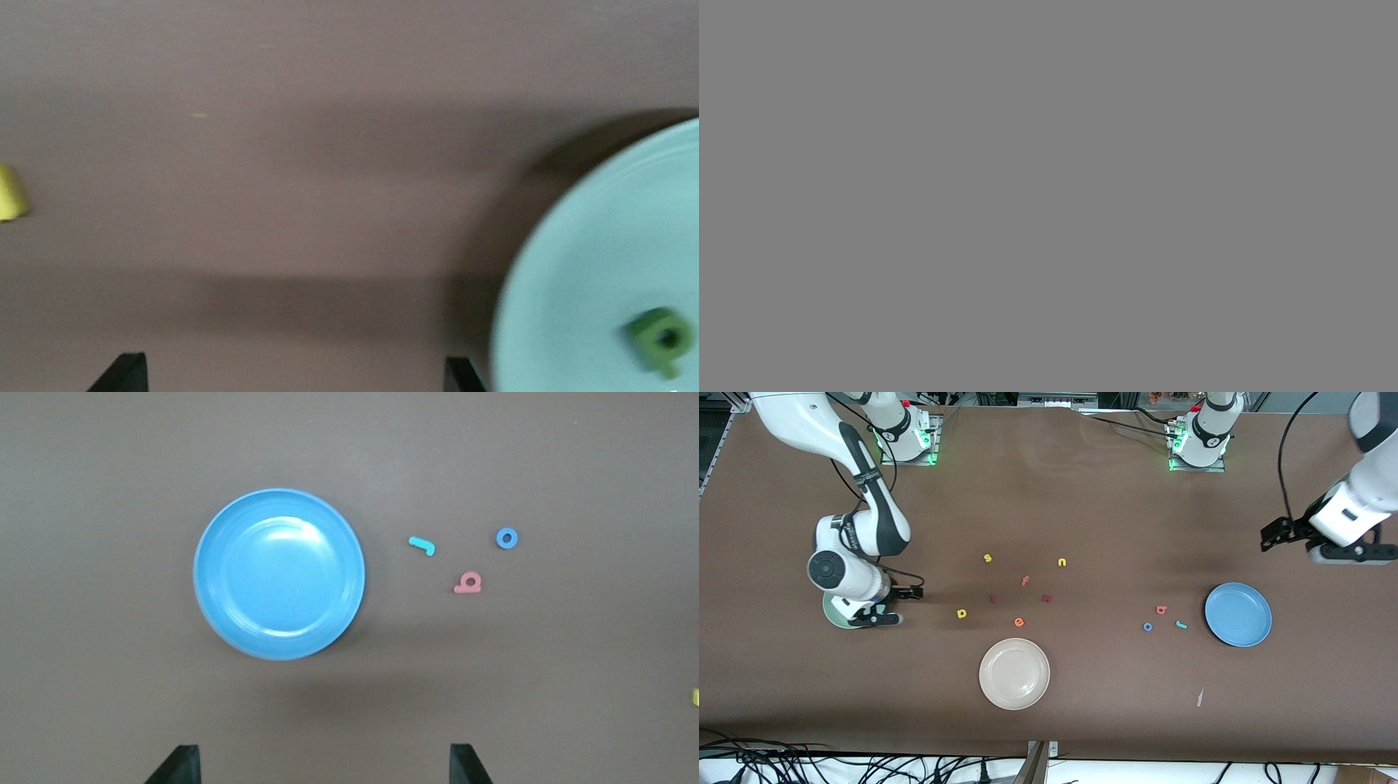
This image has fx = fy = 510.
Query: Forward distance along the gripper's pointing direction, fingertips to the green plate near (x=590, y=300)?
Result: About 6.6 centimeters.
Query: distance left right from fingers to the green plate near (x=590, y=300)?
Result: 12.9 centimeters to the right.
